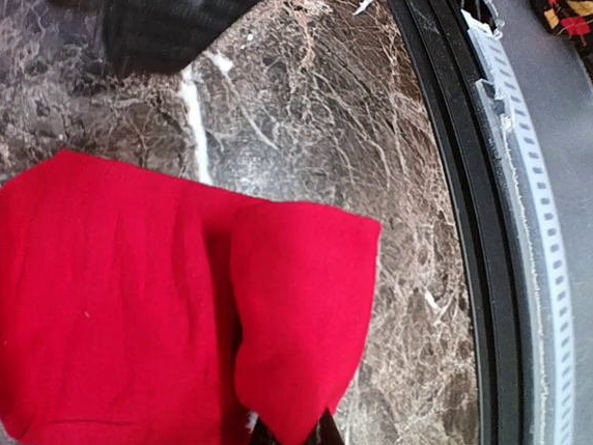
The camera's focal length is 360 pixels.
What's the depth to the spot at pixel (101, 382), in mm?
74 mm.
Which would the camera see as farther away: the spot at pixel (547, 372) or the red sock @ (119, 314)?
The spot at pixel (547, 372).
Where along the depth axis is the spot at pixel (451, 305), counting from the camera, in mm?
142 mm.
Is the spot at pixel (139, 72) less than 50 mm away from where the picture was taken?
No.
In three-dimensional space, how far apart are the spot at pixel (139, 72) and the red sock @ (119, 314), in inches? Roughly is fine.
3 in.
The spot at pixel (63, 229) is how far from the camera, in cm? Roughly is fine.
8 cm.
